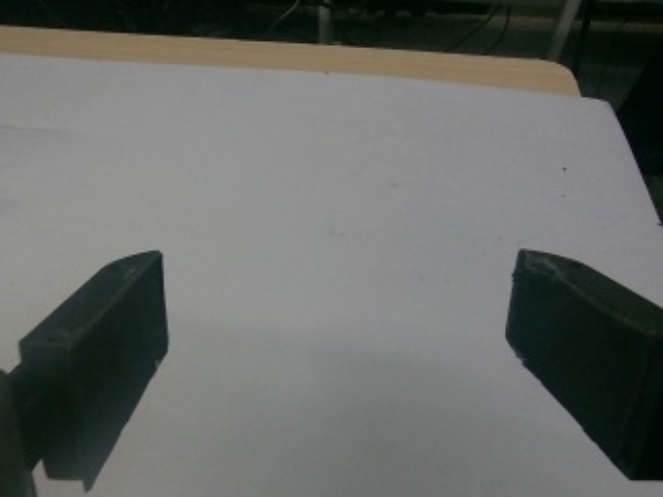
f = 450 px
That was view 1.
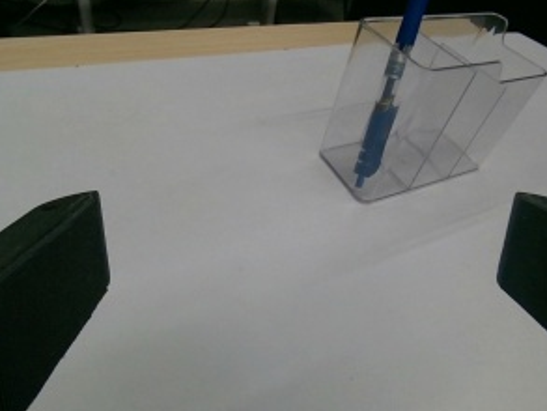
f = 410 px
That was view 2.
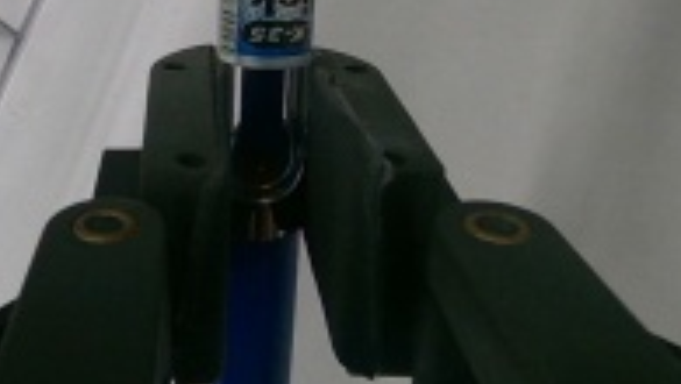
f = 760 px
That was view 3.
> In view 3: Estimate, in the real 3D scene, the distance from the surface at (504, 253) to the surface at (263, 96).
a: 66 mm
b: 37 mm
b
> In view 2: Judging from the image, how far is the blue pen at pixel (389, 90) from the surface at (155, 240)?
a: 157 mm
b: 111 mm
a
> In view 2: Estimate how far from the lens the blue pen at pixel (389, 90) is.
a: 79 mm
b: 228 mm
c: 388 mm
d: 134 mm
b
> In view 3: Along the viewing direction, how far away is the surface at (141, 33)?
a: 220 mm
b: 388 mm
a
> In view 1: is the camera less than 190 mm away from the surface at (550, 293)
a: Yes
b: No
a
